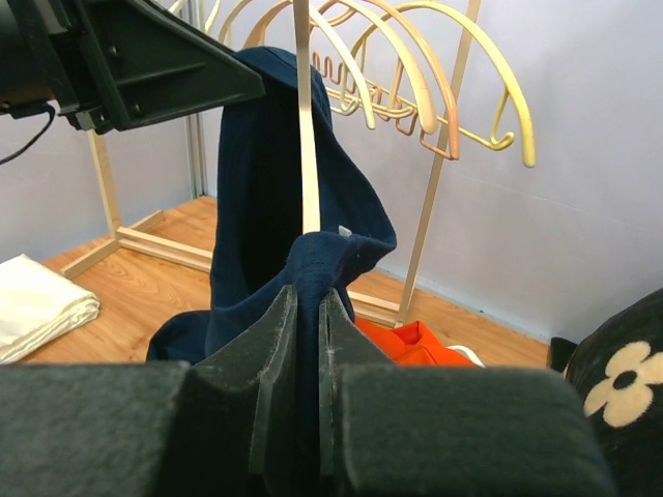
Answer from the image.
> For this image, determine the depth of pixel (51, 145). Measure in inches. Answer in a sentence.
Looking through the camera, pixel (51, 145) is about 30.0 inches away.
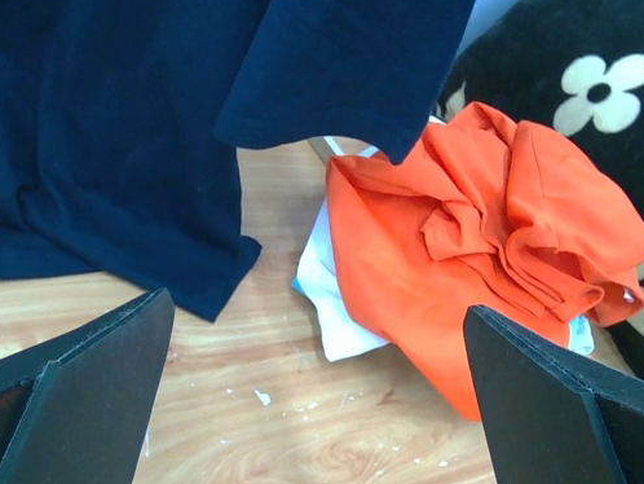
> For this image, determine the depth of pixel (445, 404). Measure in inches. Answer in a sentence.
Looking through the camera, pixel (445, 404) is about 18.5 inches away.
